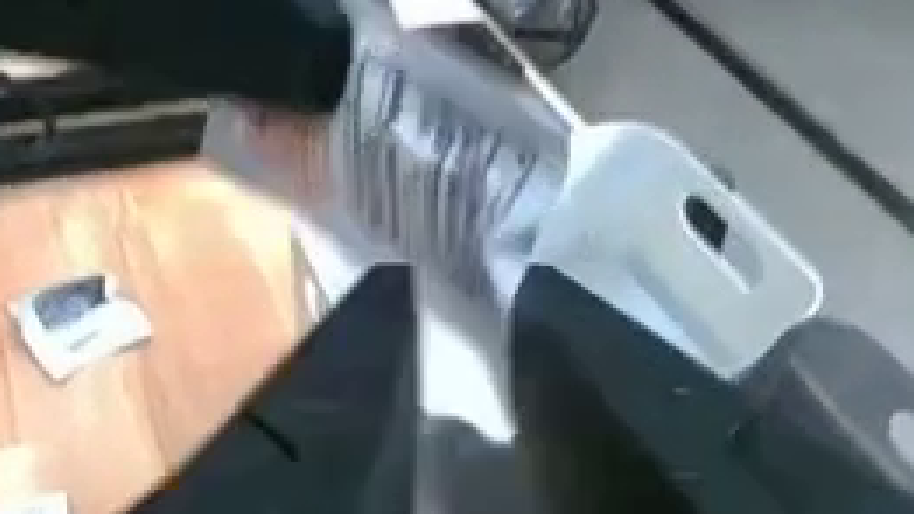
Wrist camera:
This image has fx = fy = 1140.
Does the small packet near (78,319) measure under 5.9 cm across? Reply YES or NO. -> YES.
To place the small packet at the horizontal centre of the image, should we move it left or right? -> right
